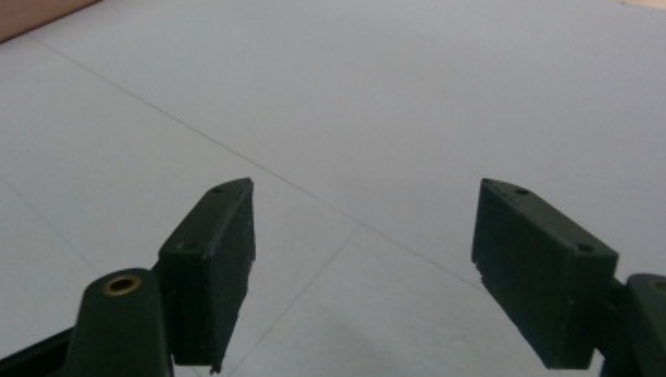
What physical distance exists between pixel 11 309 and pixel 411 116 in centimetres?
22.2

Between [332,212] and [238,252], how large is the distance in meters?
0.11

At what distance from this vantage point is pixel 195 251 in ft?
0.22

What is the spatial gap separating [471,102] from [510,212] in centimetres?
17.8

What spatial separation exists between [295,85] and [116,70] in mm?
141

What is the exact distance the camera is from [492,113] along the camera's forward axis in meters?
0.24

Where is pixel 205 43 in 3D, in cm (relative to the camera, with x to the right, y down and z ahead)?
(-10.2, -11.6, 31.7)

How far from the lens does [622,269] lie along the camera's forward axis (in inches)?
6.56

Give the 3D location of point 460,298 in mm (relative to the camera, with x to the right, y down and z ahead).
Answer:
(52, 45, 163)

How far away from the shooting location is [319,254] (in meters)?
0.18

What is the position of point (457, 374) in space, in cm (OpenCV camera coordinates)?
(4.4, 6.6, 14.4)

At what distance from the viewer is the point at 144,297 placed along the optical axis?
6.3cm

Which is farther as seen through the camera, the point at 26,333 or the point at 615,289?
the point at 26,333

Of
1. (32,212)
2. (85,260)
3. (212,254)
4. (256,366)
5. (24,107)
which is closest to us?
(212,254)

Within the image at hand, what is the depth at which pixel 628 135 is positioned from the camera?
22.1 cm

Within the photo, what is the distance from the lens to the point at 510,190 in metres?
0.09

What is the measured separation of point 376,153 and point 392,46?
115mm

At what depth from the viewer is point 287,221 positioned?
0.639 feet

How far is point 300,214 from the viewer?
0.20 meters

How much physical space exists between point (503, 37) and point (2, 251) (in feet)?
1.11

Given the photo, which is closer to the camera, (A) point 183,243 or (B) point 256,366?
(A) point 183,243

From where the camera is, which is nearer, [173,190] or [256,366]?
[256,366]

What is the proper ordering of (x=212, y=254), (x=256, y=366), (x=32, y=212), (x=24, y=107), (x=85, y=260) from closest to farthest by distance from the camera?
1. (x=212, y=254)
2. (x=256, y=366)
3. (x=85, y=260)
4. (x=32, y=212)
5. (x=24, y=107)
